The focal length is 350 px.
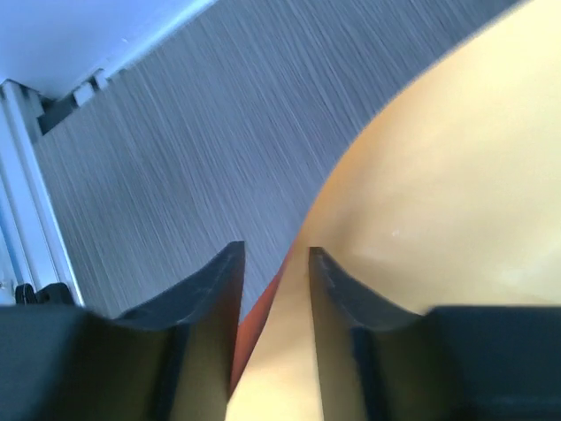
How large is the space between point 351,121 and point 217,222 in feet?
0.394

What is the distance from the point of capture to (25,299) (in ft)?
1.001

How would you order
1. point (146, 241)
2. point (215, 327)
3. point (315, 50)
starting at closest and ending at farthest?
point (215, 327) → point (315, 50) → point (146, 241)

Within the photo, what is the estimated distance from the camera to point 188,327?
6.4 centimetres

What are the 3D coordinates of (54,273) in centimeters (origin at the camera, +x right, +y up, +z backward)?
(-20.4, -5.7, -31.0)

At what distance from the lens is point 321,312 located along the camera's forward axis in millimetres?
105

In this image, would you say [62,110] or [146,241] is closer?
[146,241]

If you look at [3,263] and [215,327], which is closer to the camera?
[215,327]

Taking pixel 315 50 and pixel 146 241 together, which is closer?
pixel 315 50

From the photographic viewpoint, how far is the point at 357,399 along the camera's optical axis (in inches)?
2.59

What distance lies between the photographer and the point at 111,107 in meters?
0.302

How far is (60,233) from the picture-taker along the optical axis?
1.023 feet

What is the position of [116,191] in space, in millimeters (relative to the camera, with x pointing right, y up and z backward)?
(-140, 16, -294)

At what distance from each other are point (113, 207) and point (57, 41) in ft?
0.566

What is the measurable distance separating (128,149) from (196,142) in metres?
0.067

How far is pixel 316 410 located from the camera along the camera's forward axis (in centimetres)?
21.6

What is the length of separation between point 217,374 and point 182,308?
27 mm

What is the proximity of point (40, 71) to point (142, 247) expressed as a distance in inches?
8.69

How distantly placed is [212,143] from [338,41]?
4.57 inches

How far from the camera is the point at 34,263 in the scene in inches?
12.53

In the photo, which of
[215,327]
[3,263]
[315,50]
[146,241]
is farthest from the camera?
[3,263]

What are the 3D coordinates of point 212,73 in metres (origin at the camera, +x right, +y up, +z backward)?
(-0.053, 0.107, -0.269)

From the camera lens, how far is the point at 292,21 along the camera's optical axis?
250 mm
